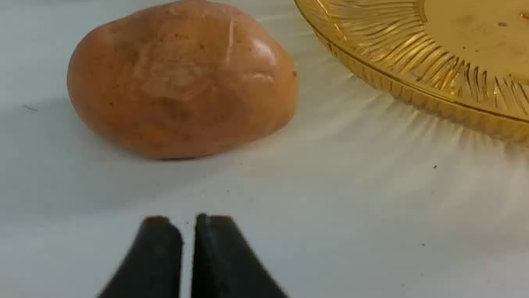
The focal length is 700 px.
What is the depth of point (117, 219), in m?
0.271
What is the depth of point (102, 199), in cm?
27.8
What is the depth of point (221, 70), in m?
0.253
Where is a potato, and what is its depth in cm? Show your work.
Location: (180, 70)
Edges: (74, 107), (287, 54)
Apparent size = sqrt((287 - 74)**2 + (107 - 54)**2) = 219 px
Actual size ~ 8.3 cm
Distance from the camera = focal length * actual size / apparent size = 700 * 8.3 / 219 = 26.5 cm
